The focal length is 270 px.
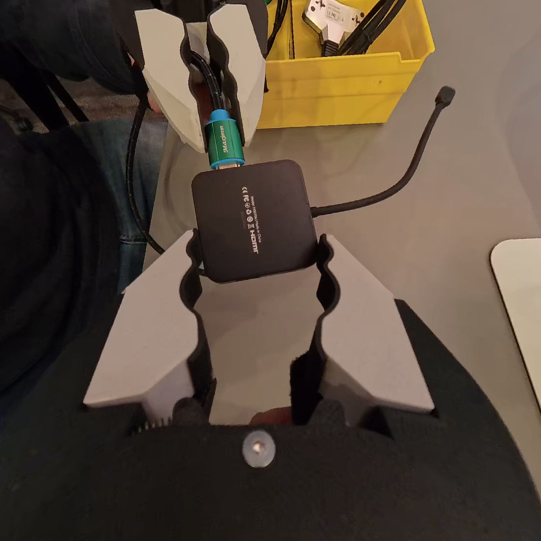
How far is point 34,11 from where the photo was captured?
24.5cm

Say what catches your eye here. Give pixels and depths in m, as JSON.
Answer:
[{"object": "switch", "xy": [255, 220], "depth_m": 0.141}, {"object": "plug", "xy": [224, 143], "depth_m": 0.148}, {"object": "grey counter", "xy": [426, 287], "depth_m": 0.315}]

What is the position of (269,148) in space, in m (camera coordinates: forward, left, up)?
(0.380, 0.003, 0.173)

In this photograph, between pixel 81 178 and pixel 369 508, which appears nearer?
pixel 369 508

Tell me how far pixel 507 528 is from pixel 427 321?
0.287 m

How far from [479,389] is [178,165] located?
1.300ft

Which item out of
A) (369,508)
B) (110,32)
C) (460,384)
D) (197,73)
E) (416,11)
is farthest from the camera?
(416,11)

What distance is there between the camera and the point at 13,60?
12.63 inches

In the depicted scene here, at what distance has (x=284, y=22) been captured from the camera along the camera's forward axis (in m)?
0.411

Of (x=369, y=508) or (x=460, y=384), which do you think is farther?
(x=460, y=384)

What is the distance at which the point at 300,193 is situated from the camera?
0.143 metres

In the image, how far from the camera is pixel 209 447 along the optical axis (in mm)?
50

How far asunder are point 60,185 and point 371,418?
16.51 inches

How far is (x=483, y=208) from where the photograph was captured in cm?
34.4

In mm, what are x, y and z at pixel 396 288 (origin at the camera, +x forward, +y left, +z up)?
(316, -140, -19)

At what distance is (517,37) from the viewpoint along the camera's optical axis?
1.425 ft

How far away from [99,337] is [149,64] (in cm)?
15.4

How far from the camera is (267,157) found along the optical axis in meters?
0.375
